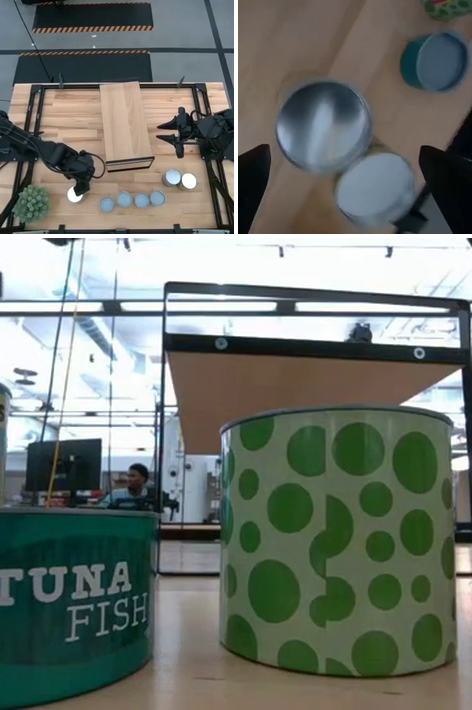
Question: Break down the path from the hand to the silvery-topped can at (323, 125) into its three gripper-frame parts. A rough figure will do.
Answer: Approximately 1 centimeter to the left, 0 centimeters up and 4 centimeters forward.

